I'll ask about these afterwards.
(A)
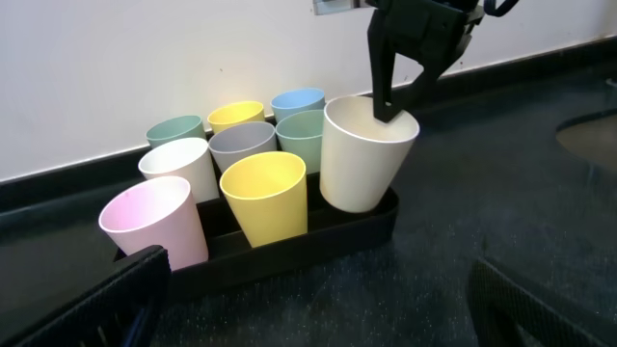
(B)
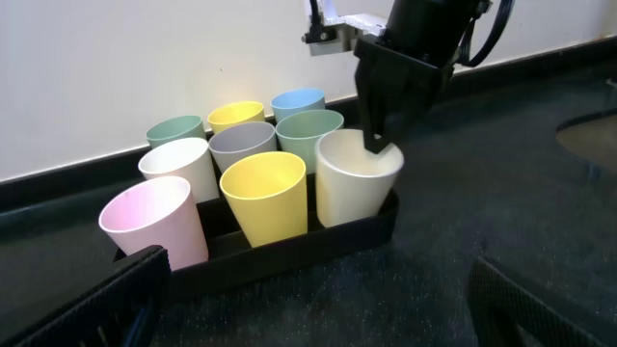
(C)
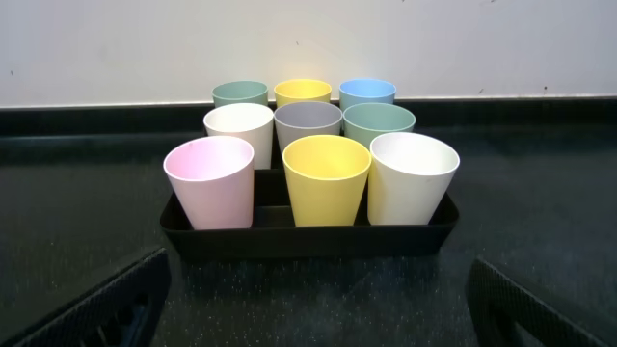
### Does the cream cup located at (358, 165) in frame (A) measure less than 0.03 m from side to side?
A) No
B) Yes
A

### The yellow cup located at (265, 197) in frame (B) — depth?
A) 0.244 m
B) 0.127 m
A

